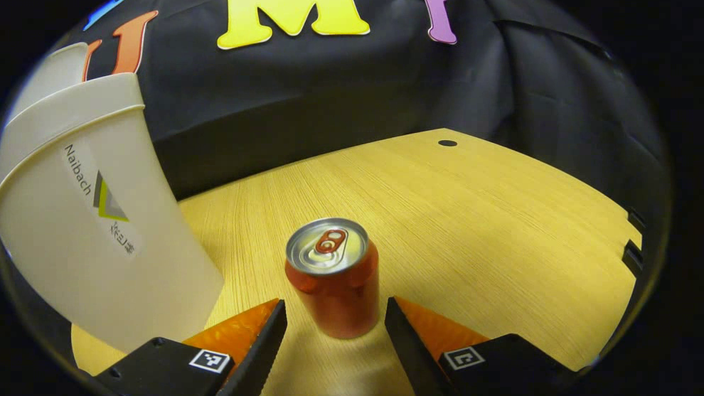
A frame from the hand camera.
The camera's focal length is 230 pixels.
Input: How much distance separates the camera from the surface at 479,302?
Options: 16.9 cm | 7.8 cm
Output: 16.9 cm
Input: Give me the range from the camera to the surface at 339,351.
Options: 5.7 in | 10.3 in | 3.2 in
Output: 5.7 in
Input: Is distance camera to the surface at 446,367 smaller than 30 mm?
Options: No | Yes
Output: No
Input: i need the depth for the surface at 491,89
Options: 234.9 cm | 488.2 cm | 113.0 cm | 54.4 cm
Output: 54.4 cm
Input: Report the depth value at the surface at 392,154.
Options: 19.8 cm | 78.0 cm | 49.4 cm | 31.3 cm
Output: 49.4 cm
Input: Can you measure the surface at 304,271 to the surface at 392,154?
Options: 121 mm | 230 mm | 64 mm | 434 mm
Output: 434 mm
